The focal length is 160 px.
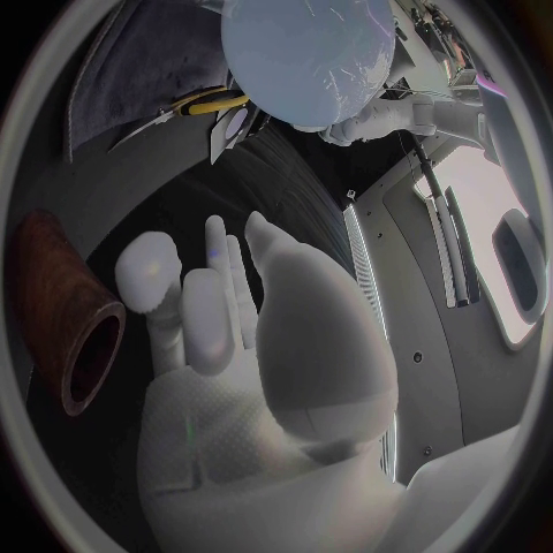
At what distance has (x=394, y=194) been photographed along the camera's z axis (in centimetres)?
171.2

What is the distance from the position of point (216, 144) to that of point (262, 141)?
1370 millimetres

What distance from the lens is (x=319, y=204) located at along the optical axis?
1746 millimetres

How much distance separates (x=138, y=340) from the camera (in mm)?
341

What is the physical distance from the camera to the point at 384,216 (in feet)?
5.791

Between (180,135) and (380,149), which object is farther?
(380,149)

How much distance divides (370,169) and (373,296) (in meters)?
1.750

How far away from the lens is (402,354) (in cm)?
101.5

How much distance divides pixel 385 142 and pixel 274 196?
7.213 ft

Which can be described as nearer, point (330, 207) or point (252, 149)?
point (252, 149)

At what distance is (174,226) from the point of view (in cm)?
54.4

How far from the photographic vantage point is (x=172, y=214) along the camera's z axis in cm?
55.1

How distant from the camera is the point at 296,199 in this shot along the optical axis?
1344 millimetres

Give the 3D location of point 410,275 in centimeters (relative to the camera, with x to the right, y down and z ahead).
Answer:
(140.5, -0.2, 120.8)

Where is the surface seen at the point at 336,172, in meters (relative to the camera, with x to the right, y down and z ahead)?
(1.050, -1.351, 2.185)

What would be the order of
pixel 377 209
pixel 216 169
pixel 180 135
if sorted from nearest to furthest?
pixel 180 135 < pixel 216 169 < pixel 377 209

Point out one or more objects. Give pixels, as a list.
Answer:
- cup (63, 334)

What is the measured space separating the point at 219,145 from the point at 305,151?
7.387 ft
